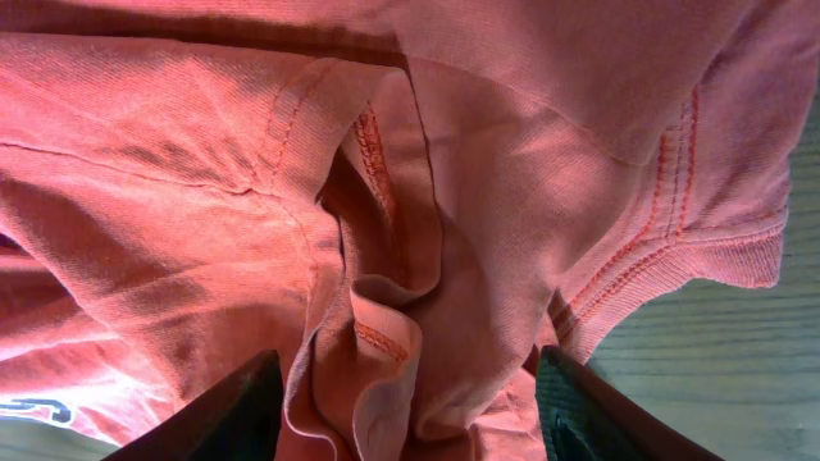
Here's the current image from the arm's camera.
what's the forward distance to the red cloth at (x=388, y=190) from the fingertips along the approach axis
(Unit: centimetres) About 4.6 centimetres.
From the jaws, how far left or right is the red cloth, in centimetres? Left: 0.5 centimetres.
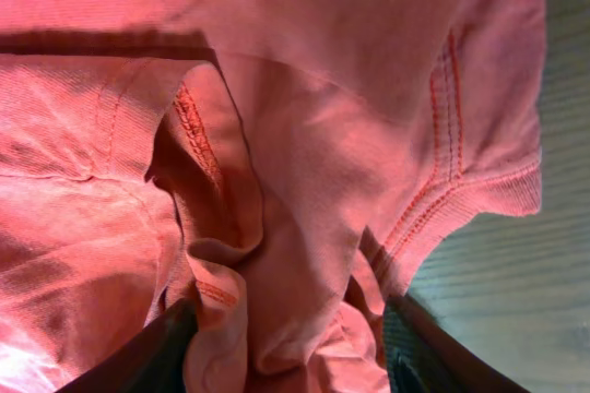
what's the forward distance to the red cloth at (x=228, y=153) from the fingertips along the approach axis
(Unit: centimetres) About 4.0 centimetres.
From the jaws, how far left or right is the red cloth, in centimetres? Left: 1.9 centimetres.
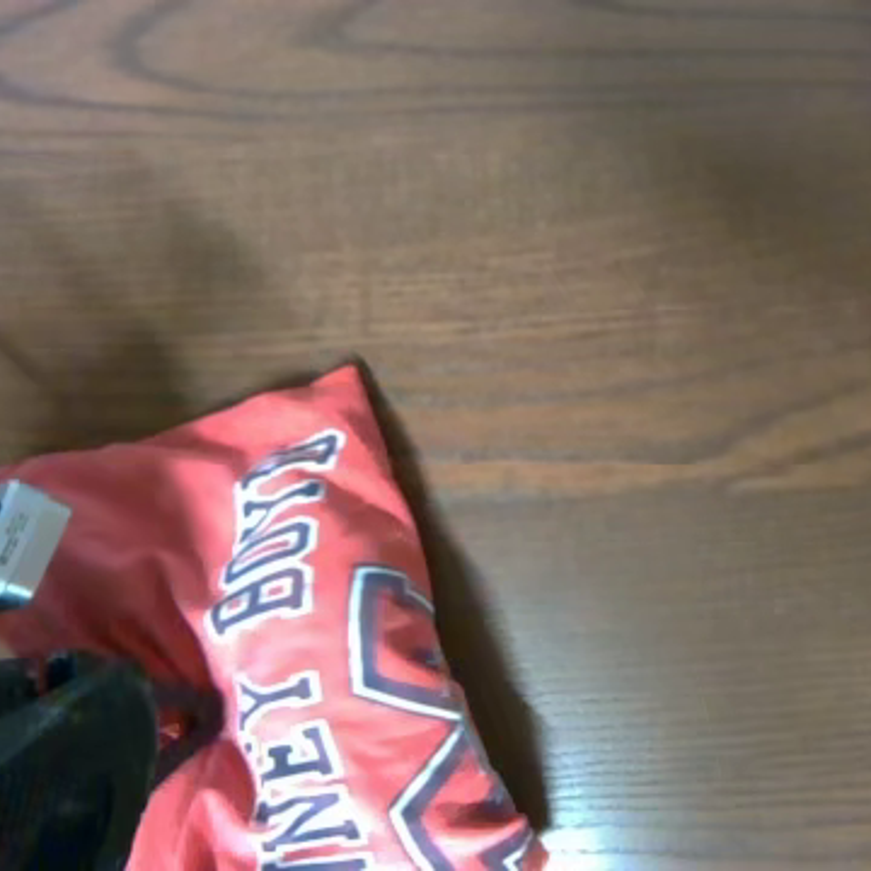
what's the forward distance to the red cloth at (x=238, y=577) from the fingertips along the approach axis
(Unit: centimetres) About 21.0 centimetres.
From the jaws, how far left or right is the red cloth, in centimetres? Left: 13.0 centimetres.
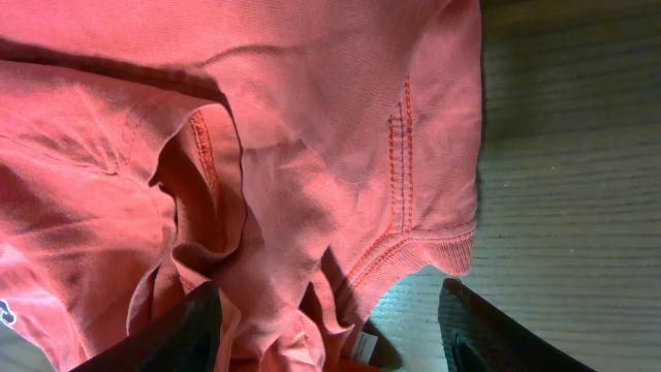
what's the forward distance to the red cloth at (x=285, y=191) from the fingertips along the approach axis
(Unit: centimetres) About 4.0 centimetres.
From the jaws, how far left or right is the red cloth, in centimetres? Left: 1.6 centimetres.
